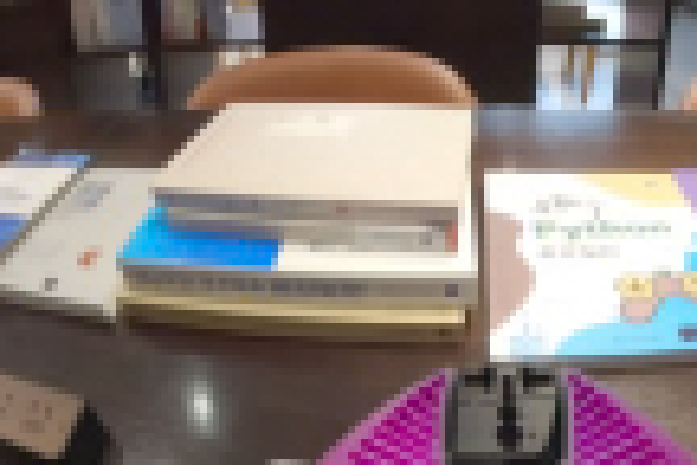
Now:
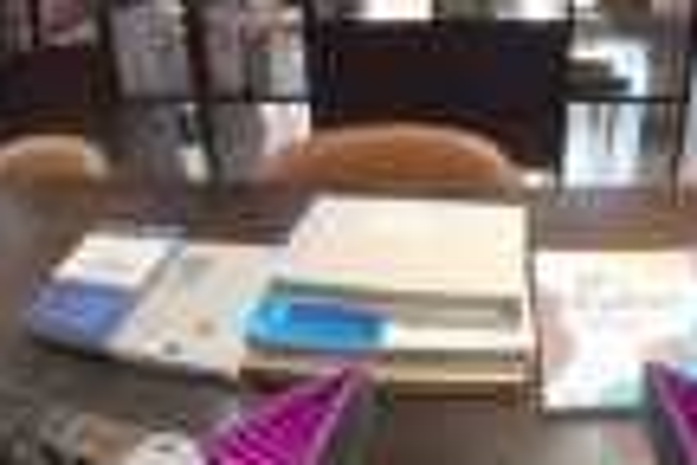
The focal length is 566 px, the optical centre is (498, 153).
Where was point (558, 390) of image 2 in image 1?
[508, 336]
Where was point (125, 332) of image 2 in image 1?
[9, 266]
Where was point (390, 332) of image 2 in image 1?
[288, 255]
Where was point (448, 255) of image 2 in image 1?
[369, 159]
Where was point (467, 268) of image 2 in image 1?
[391, 173]
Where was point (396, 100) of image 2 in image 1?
[355, 42]
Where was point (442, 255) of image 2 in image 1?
[361, 159]
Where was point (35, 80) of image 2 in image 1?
out of view
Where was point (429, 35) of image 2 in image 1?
out of view
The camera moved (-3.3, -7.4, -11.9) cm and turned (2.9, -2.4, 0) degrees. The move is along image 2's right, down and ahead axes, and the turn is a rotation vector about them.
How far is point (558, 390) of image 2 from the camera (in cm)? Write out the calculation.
Match in image 1: (508, 336)
Lens distortion: too large to triangulate
Estimated depth ~ 48.2 cm
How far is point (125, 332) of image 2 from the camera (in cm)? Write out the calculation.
Match in image 1: (9, 266)
Lens distortion: too large to triangulate
Estimated depth ~ 49.7 cm
